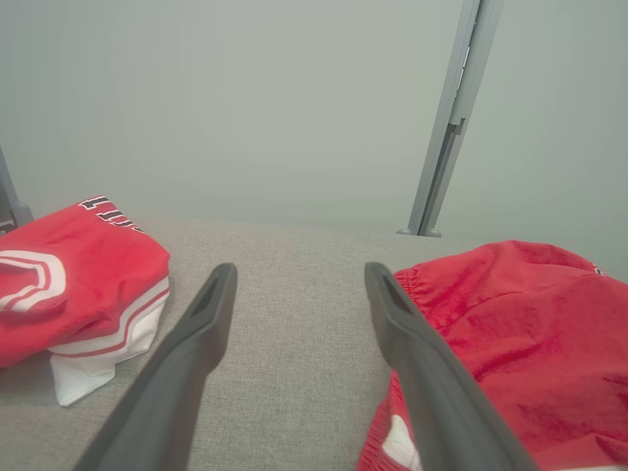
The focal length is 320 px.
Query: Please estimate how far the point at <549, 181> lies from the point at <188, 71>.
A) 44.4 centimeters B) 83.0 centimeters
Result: B
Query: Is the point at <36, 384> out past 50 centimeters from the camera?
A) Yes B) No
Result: B
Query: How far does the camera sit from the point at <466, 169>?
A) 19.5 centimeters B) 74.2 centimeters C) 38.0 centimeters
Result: B
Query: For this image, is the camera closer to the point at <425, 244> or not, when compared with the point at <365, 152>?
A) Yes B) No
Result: A
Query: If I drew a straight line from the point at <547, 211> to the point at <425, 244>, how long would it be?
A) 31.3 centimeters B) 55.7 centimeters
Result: B
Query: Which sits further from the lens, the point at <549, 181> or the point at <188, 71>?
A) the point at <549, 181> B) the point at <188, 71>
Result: A
